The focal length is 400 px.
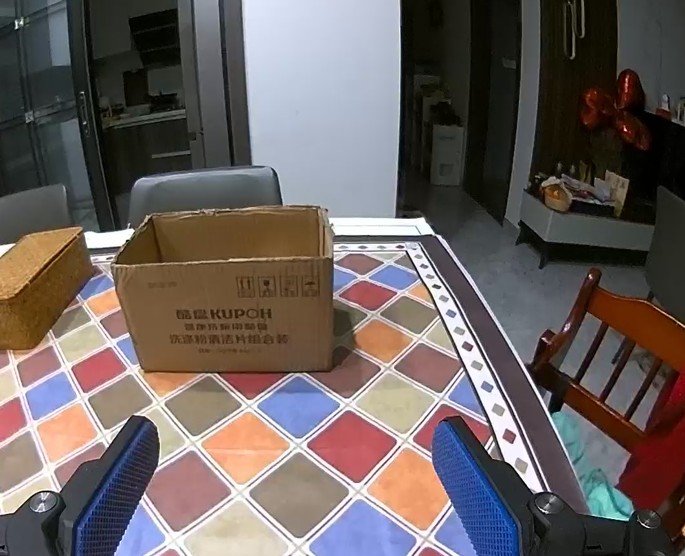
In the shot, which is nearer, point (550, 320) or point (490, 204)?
point (550, 320)

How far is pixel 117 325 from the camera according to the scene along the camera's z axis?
1.708 feet

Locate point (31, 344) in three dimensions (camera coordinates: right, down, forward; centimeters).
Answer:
(-45.8, 9.1, 45.5)

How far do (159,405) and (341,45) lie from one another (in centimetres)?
141.2

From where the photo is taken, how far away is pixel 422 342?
511 millimetres

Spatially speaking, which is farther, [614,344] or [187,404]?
[614,344]

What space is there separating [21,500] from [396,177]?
160.7 centimetres

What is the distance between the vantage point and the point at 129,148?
3190mm

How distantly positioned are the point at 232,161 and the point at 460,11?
288.5cm

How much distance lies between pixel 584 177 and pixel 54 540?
9.569 feet

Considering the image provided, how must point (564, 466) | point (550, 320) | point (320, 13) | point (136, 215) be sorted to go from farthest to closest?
1. point (550, 320)
2. point (320, 13)
3. point (136, 215)
4. point (564, 466)

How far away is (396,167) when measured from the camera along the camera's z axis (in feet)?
5.259

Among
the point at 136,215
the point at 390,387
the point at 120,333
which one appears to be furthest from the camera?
the point at 136,215

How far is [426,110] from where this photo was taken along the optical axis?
3.585m

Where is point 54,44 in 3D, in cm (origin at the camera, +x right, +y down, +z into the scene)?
(-125.8, -111.3, 123.5)

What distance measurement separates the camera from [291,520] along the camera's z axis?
11.44 inches

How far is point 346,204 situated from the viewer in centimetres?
166.4

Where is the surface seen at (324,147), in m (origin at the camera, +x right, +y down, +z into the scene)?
(-0.062, -0.518, 1.535)

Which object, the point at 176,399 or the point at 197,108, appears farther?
the point at 197,108

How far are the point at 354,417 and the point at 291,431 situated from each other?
6.8cm

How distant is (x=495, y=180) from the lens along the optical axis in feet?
10.006

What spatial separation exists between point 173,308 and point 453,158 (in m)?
3.618

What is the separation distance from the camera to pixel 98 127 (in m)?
1.486
